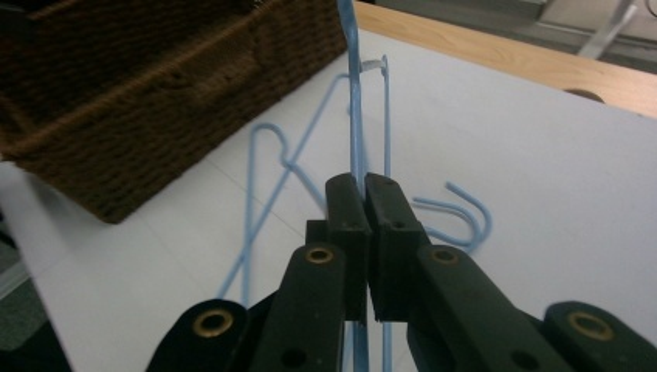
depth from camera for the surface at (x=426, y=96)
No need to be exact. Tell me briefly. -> Roughly 38 cm.
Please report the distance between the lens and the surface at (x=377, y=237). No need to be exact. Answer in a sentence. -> That's 8 cm.
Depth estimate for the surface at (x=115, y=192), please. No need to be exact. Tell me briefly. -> Close to 33 cm.
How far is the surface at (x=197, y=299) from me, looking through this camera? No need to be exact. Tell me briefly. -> Roughly 28 cm.
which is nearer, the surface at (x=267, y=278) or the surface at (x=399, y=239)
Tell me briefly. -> The surface at (x=399, y=239), it seems.
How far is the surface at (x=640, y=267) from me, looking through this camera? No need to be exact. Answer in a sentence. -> The depth is 24 cm.
